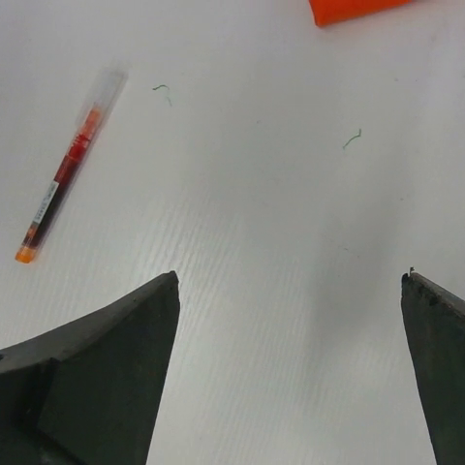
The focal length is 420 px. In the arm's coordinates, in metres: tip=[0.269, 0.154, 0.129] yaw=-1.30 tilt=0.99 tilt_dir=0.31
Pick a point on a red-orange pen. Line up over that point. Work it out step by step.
Red-orange pen: pixel (108, 86)
Spot straight below the gripper: (302, 278)
Offset right in the image: about -0.133 m
Offset up in the image: about 0.131 m
Image right, in the arm's axes = (cos(yaw), sin(yaw)) = (cos(-1.30), sin(-1.30)) = (0.267, -0.964)
Image up, in the arm's axes = (-sin(yaw), cos(yaw)) = (0.964, 0.267)
Move = offset right * image right + offset up * image up = -0.133 * (0.267, -0.964) + 0.131 * (0.964, 0.267) = (0.091, 0.163) m
New position = tip + move = (0.269, 0.154) + (0.091, 0.163) = (0.360, 0.317) m
Distance to move = sqrt(0.091^2 + 0.163^2) = 0.187 m
Lined up to begin with (within 0.02 m)? 0.187 >= 0.02, so no
